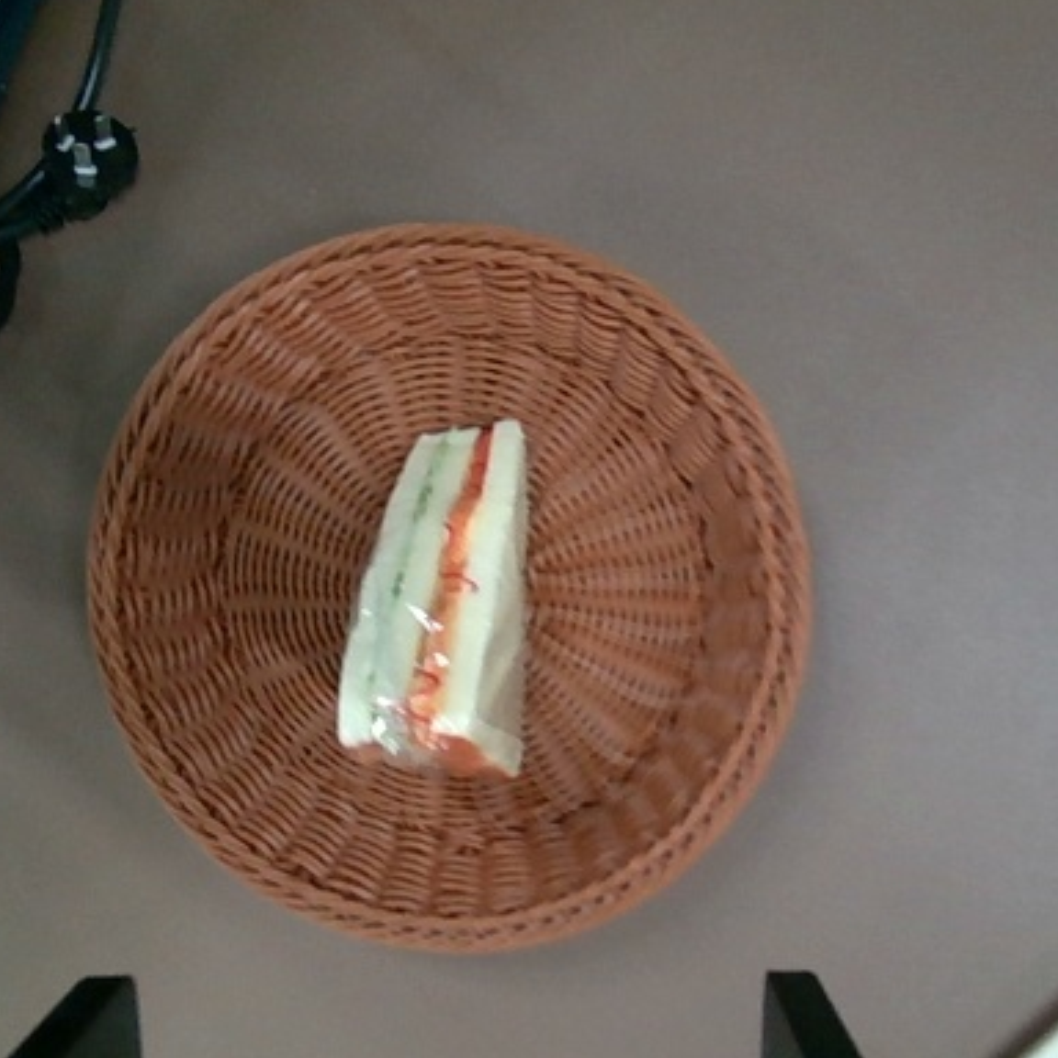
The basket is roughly 288 mm across.
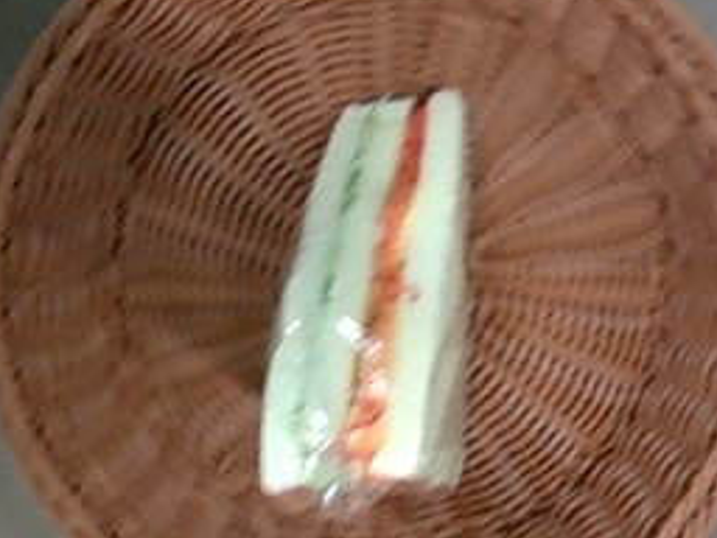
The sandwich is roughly 59 mm across.
